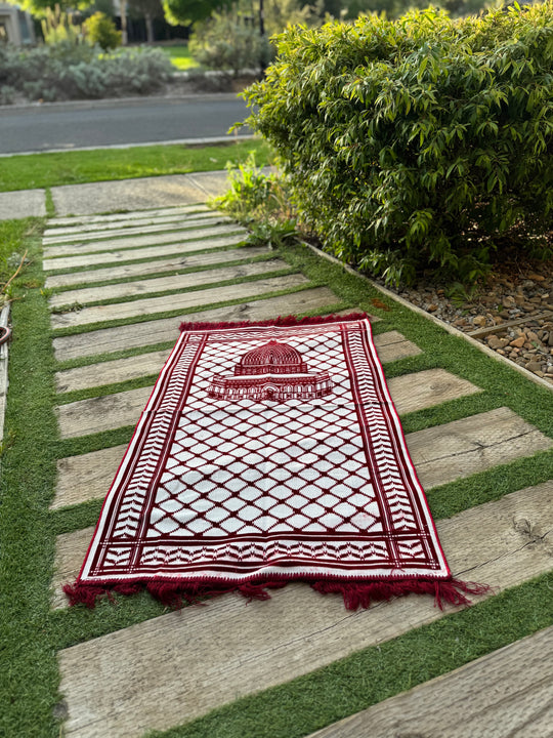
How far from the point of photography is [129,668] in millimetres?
1501

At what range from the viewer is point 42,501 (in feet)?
6.75

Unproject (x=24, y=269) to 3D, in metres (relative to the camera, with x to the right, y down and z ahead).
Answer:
(-1.80, -0.71, 4.20)

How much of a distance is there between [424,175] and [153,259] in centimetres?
218

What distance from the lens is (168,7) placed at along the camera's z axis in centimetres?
1883

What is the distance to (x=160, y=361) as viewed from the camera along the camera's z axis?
2980 mm

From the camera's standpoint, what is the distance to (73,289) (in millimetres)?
3861

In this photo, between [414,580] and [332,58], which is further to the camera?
[332,58]

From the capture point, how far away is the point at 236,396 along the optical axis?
2.60m

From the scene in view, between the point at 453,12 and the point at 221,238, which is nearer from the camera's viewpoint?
the point at 221,238

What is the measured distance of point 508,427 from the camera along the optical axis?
2.34 m

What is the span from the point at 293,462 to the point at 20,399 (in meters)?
1.34

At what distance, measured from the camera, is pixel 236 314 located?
3.45 metres

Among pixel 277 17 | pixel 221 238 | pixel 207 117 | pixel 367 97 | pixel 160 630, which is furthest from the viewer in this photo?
pixel 277 17

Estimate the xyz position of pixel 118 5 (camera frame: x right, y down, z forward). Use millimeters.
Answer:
(-7441, -17073, 27656)

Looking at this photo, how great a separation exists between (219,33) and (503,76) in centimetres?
1575

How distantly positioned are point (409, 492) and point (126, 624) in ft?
3.25

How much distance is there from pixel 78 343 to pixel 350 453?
5.68ft

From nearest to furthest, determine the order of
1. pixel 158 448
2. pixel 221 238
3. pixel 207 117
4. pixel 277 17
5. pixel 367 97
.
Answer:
pixel 158 448, pixel 367 97, pixel 221 238, pixel 207 117, pixel 277 17

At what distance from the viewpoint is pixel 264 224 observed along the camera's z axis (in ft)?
15.4

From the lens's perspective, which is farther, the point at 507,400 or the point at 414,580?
the point at 507,400

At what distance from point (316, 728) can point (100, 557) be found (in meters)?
0.82

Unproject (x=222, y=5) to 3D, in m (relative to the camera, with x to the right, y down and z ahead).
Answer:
(-1.67, -11.30, 18.30)
